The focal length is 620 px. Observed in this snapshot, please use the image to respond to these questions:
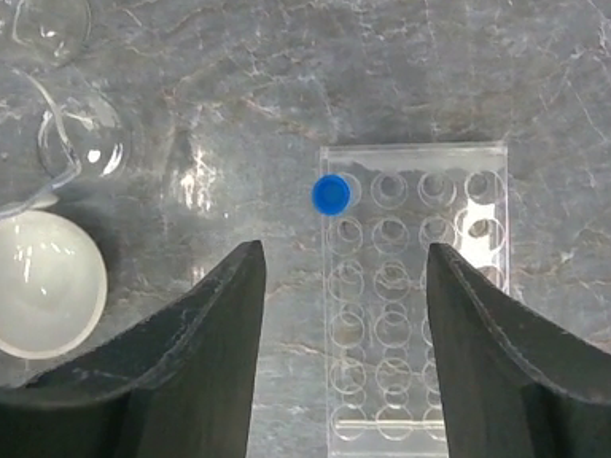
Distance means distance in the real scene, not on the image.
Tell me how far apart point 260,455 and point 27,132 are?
17.8 cm

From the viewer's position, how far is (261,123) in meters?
0.287

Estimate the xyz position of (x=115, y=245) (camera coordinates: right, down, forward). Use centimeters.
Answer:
(-8.9, 0.7, 30.4)

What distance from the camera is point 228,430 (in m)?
0.108

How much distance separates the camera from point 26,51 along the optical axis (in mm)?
274

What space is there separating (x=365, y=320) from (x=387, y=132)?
0.284 ft

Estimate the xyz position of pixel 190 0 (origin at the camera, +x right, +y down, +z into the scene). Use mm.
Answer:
(-54, -107, 285)

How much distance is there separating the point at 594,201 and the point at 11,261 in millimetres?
264

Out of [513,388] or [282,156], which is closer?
[513,388]

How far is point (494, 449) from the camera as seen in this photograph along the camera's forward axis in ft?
0.268

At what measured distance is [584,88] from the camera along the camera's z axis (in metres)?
0.263

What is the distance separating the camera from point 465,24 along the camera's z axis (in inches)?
10.55

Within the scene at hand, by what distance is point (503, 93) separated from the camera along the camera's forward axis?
0.269m

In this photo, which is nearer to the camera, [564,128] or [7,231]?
[564,128]

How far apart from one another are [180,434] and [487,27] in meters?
0.241

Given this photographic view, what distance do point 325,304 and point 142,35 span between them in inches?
5.99

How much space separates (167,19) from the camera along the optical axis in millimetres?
288

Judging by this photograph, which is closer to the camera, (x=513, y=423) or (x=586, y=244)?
(x=513, y=423)

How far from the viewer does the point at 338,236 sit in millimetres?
287

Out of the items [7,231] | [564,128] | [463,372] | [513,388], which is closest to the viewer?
[513,388]

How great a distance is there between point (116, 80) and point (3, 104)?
2.75 inches

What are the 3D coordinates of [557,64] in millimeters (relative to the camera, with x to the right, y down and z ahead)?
(113, -73, 264)

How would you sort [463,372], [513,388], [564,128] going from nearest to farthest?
[513,388] < [463,372] < [564,128]
